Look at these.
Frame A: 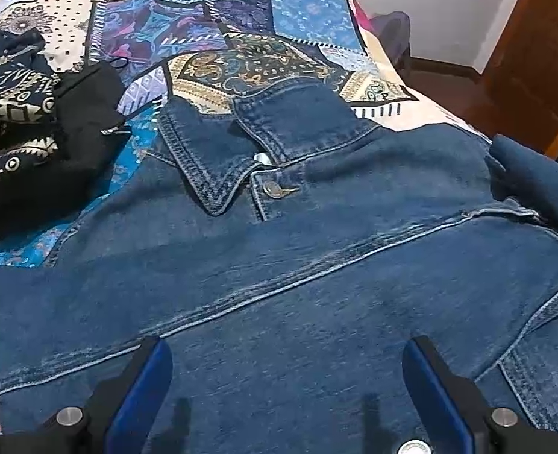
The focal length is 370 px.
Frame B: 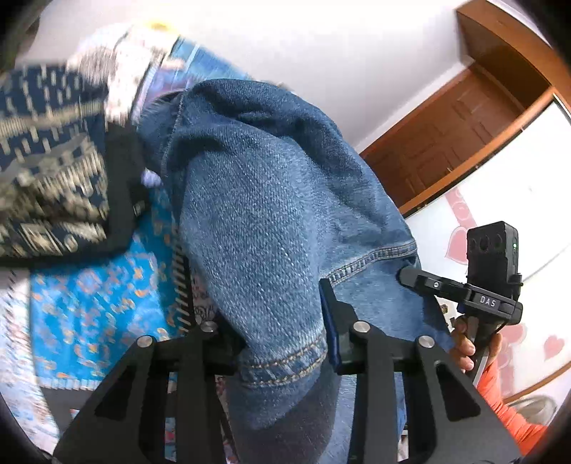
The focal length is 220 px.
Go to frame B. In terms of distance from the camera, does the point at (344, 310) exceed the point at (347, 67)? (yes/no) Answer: no
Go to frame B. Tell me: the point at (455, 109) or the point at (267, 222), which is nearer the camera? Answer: the point at (267, 222)
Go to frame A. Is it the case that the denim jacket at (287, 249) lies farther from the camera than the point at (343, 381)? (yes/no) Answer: yes
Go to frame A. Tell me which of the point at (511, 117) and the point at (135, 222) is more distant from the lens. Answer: the point at (511, 117)
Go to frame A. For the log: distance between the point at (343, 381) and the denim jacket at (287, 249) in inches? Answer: 3.5 inches
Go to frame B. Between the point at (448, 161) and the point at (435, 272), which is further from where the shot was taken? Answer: the point at (448, 161)
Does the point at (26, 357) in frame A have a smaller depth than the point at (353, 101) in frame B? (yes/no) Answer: yes
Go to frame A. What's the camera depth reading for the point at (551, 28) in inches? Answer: 52.7 inches
